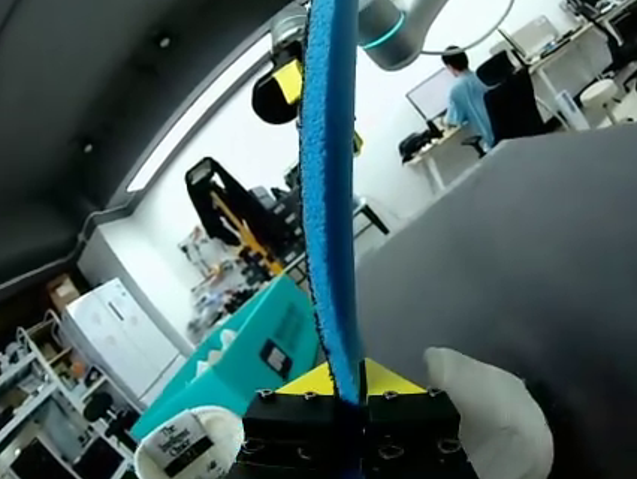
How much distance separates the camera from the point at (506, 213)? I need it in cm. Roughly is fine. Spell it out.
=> Forty-four centimetres
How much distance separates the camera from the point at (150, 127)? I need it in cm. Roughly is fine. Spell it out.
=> Two hundred eighty-seven centimetres
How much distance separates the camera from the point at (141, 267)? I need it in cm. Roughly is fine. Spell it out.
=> Three hundred seventeen centimetres
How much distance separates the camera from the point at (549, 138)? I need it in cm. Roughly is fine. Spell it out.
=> Fifty-two centimetres
